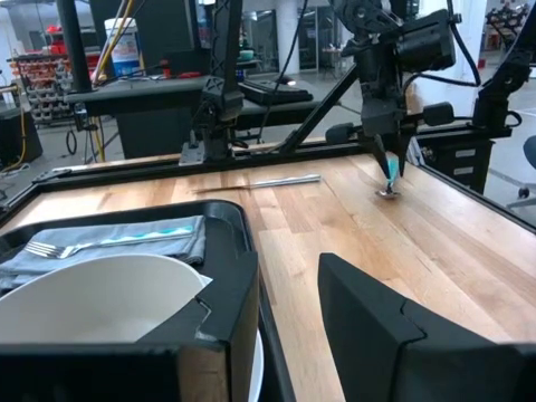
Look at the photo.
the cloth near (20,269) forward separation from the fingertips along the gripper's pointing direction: 28 centimetres
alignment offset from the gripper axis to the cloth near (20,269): 29 centimetres left, 16 centimetres down
